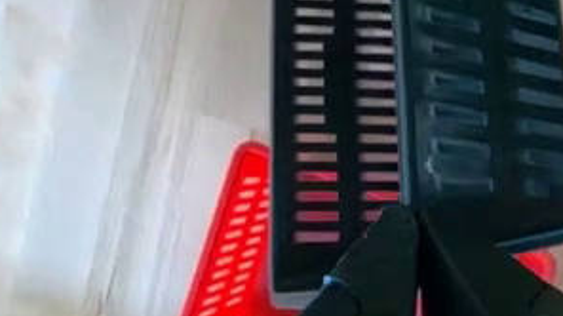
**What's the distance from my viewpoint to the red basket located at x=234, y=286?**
31.9 cm

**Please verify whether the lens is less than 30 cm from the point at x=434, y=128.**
Yes

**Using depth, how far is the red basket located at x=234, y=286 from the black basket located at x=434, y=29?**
22.3 cm

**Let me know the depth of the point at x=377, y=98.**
20.1 cm

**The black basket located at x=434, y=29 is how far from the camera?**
12.3 cm

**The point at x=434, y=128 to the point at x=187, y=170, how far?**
25.9 cm

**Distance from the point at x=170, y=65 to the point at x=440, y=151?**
26.7 cm

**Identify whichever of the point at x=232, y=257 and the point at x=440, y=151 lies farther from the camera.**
The point at x=232, y=257

